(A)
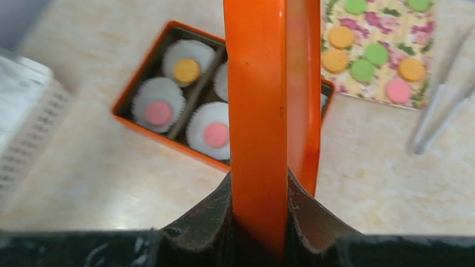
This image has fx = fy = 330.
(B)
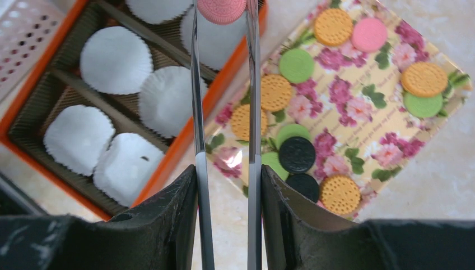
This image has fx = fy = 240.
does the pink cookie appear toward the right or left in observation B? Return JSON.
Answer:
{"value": "right"}
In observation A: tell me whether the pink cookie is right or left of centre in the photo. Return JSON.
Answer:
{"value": "right"}
